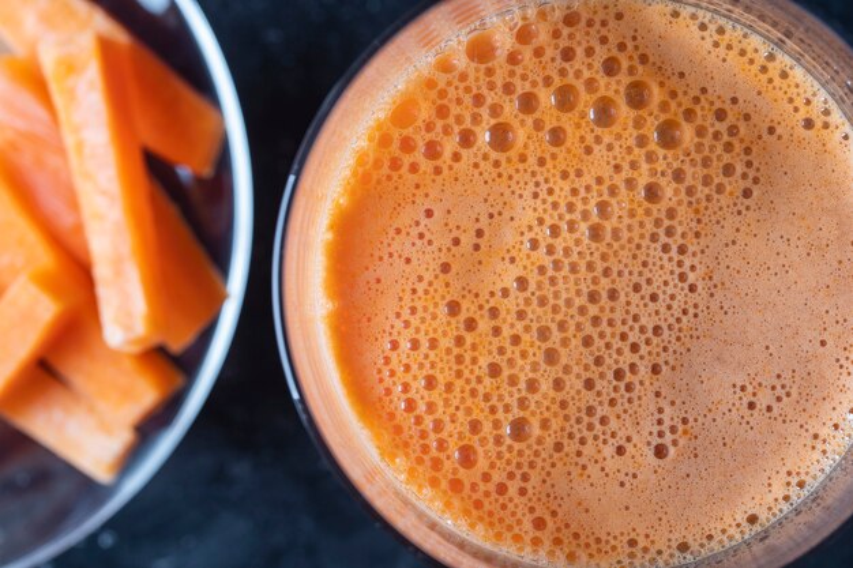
### Find the depth of the sliced carrot located at x=108, y=187.
23.3 cm

### how far between the spot at x=615, y=109 and the sliced carrot located at x=108, y=187
7.3 cm

### I need the actual distance from the spot at x=360, y=414 to the spot at x=132, y=192, not the on-screen one.
4.6 cm

### How far does the camera sit from the spot at x=763, y=455?
23.2 cm

